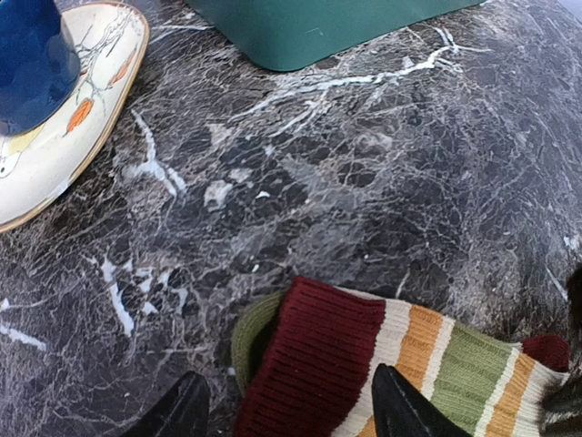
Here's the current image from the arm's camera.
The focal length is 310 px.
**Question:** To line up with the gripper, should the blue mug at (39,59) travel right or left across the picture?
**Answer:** right

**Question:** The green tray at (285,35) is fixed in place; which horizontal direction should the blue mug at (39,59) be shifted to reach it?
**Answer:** right

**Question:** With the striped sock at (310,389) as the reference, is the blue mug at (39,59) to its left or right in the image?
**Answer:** left

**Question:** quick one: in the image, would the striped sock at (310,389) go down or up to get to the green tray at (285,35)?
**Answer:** up

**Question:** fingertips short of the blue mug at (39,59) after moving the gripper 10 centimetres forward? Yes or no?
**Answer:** no

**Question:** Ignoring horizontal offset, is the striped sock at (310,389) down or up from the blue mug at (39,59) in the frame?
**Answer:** down

